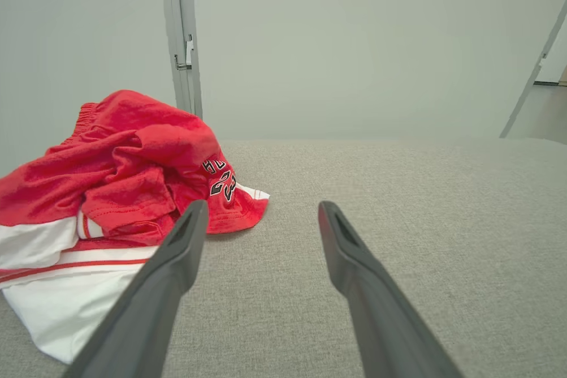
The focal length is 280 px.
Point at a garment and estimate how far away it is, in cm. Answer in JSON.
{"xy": [107, 180], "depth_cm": 21.1}
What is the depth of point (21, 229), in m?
0.18
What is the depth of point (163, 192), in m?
0.23
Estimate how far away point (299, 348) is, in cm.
18.4
